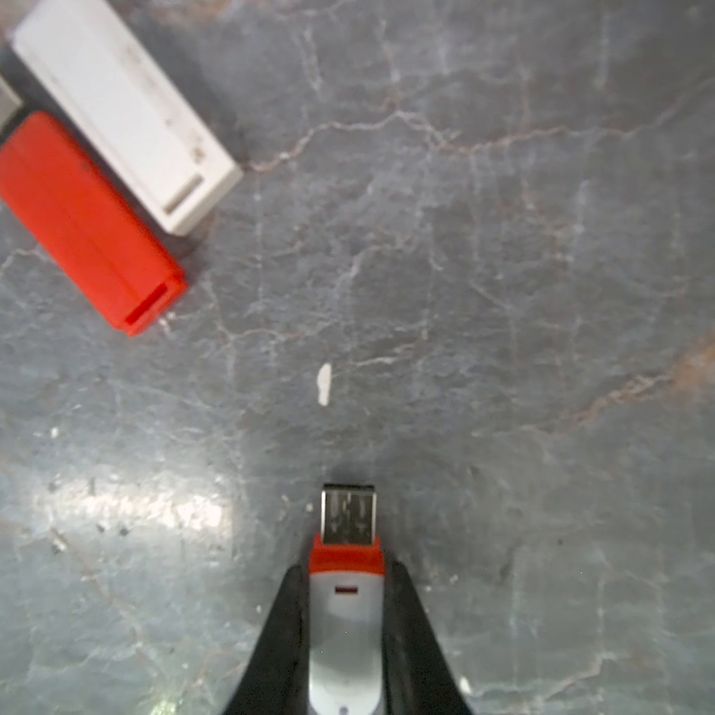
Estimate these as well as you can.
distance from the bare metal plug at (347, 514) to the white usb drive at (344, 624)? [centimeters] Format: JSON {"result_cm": 2.1}
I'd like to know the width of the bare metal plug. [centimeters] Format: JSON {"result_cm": 1.2}
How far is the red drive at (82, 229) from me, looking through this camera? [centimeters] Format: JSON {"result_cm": 7.5}
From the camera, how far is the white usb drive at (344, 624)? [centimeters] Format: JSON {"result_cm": 8.6}
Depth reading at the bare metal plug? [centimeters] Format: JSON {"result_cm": 9.0}
